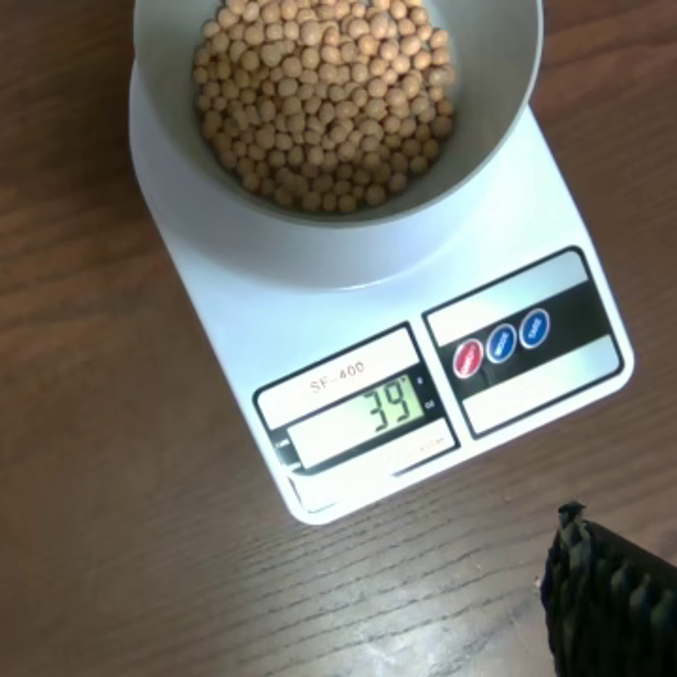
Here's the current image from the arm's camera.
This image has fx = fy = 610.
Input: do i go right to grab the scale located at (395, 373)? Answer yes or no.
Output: yes
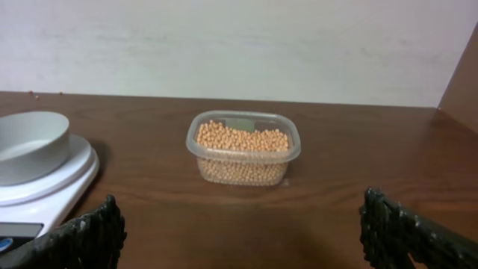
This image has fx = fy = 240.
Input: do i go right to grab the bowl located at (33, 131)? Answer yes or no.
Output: no
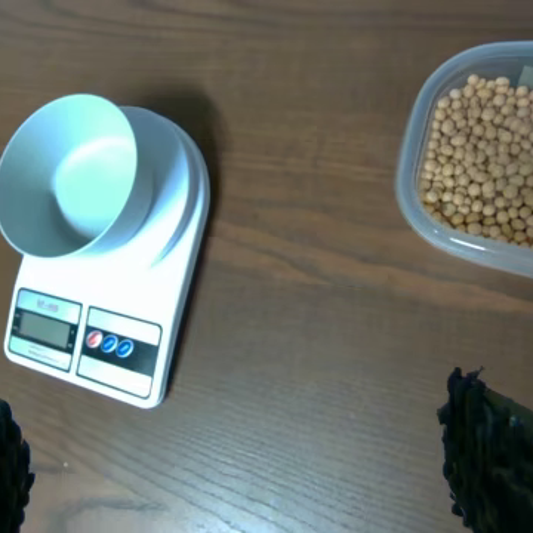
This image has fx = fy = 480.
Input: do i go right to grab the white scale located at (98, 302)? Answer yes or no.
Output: no
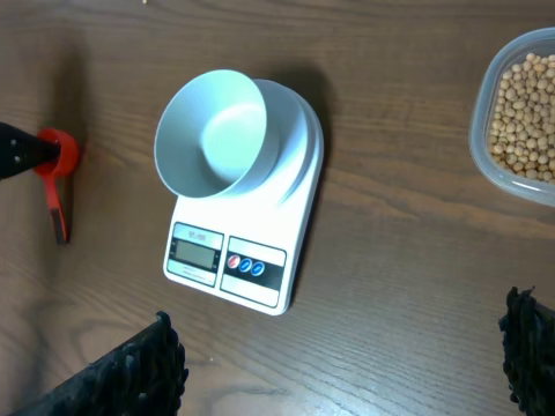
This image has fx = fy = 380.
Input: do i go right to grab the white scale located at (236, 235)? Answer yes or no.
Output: no
